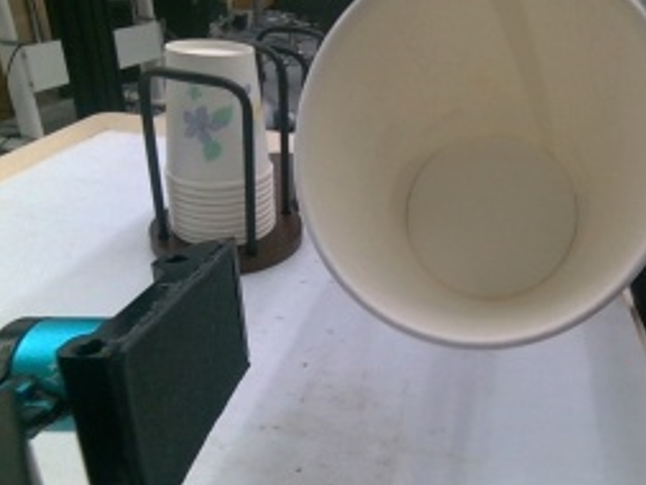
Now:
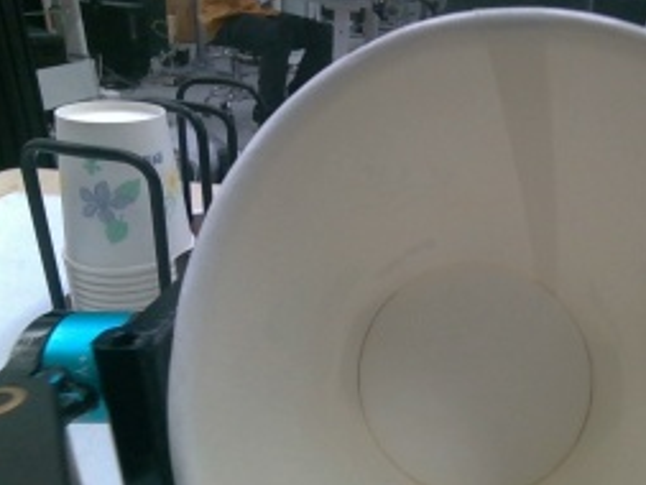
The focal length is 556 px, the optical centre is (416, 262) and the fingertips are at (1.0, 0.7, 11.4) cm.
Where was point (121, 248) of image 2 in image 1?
[215, 166]
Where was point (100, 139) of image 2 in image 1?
[202, 68]
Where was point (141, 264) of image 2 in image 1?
[232, 180]
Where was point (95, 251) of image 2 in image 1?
[194, 167]
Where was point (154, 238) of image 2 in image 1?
[243, 158]
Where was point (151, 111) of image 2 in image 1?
[241, 48]
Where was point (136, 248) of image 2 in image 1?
[228, 166]
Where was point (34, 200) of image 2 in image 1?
[147, 123]
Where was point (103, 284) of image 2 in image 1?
[199, 197]
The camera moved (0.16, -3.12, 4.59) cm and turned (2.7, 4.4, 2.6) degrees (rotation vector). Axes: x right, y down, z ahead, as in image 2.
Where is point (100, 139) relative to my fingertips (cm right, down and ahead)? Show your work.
Match in image 1: (202, 68)
Lens distortion: small
With the camera's turn undone = (202, 68) rotated by (-2.7, -4.4, -2.6) degrees = (147, 102)
Disparity in x = 147 - 100 = 47 px
Pixels from centre = 147 - 416 = -269 px
Depth = (focal length * move right - pixels from centre * move ahead) / disparity = (556 * 0.16 - (-269) * 4.59) / 47 = (88.96 - (-1234.71)) / 47 = 1323.67 / 47 = 28.2 cm
Right of the camera: about -16.2 cm
Down from the camera: about -6.3 cm
From the fingertips = (right, down, depth) - fingertips = (-16.2, -6.3, 28.2) - (1.0, 0.7, 11.4) = (-17.2, -7.0, 16.8) cm
Between the fingers? no
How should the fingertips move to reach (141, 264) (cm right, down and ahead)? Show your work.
Match in image 1: (232, 180)
Lens distortion: small
With the camera's turn undone = (232, 180) rotated by (-2.7, -4.4, -2.6) degrees = (181, 214)
Disparity in y = 214 - 264 = -50 px
Pixels from centre = 214 - 262 = -48 px
Depth = (focal length * move down - pixels from centre * move ahead) / disparity = (556 * (-3.12) - (-48) * 4.59) / (-50) = (-1734.72 - (-220.32)) / (-50) = -1514.4 / (-50) = 30.3 cm
Right of the camera = (x - centre x) * depth / focal length = (141 - 416) * 30.3 / 556 = -15.0 cm
Down from the camera = (y - centre y) * depth / focal length = (264 - 262) * 30.3 / 556 = 0.1 cm
From the fingertips = (right, down, depth) - fingertips = (-15.0, 0.1, 30.3) - (1.0, 0.7, 11.4) = (-16.0, -0.6, 18.9) cm
Between the fingers? no
